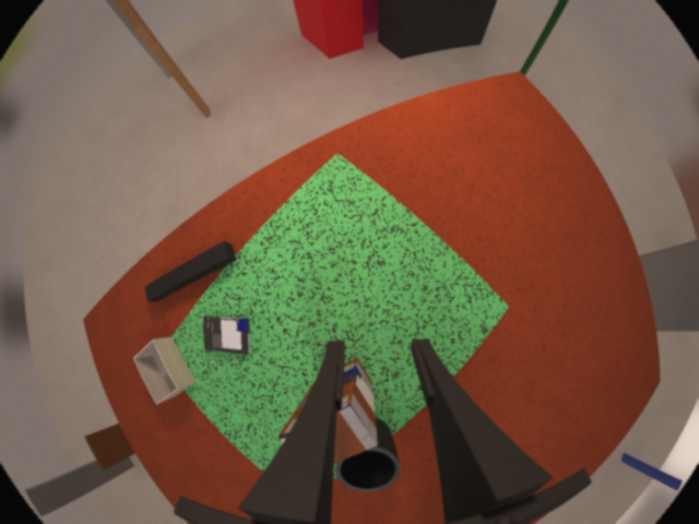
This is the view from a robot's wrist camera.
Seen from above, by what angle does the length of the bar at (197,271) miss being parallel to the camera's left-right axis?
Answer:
23°
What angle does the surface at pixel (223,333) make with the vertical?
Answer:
90°
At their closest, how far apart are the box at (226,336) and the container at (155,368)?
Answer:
0.048 m
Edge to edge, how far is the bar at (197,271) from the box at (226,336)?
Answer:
0.048 m
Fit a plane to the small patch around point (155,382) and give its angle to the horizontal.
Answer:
90°
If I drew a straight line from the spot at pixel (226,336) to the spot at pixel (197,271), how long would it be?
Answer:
0.087 m
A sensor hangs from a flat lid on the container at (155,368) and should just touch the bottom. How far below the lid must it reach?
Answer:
0.037 m
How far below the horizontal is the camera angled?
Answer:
80°
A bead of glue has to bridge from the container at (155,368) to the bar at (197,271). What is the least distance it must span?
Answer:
0.055 m
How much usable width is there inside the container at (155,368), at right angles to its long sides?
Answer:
0.056 m
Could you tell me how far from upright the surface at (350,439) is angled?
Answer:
90°
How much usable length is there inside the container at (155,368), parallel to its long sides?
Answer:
0.067 m
